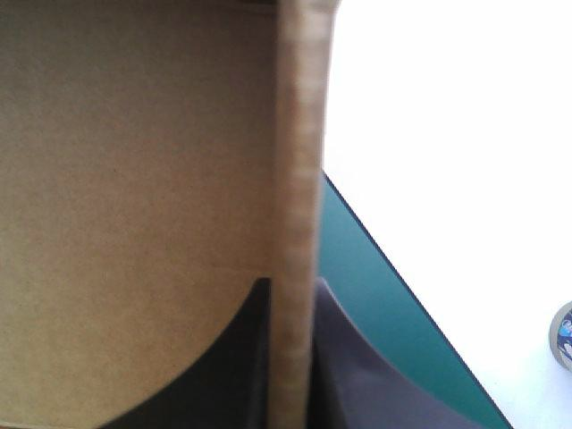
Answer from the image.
Does the gap between the lens and the point at (359, 197) exceed 40 cm?
Answer: no
Does the gap between the lens and the point at (85, 113) exceed 11 cm?
Answer: yes
Does the gap between the lens and the point at (433, 198) exceed 40 cm?
Answer: no
Does the gap between the lens and the point at (96, 307) exceed 8.5 cm?
Answer: yes
Does the gap between the lens and the point at (497, 89) exceed 20 cm?
Answer: yes
